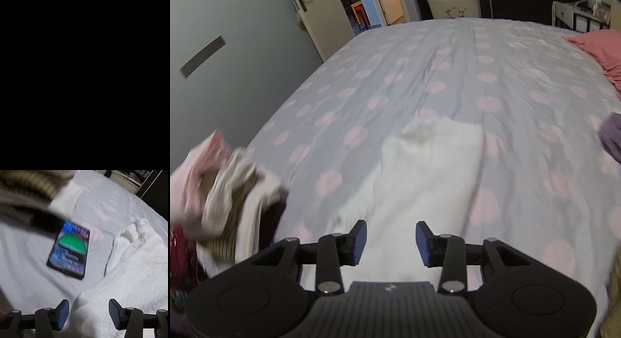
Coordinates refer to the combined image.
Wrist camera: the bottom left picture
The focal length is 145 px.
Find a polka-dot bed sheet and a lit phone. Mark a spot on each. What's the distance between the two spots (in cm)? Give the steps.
Polka-dot bed sheet: at (15, 274), depth ≈ 20.4 cm
Lit phone: at (71, 250), depth ≈ 28.9 cm
Offset in the image plane ≈ 9.0 cm
Depth offset = 28.9 - 20.4 = 8.5 cm
Straight-line distance = √(offset in the image plane² + depth offset²) = √(9.0² + 8.5²) = 12.4 cm
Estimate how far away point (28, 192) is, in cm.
23.5
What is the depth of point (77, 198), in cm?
30.4
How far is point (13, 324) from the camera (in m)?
0.073
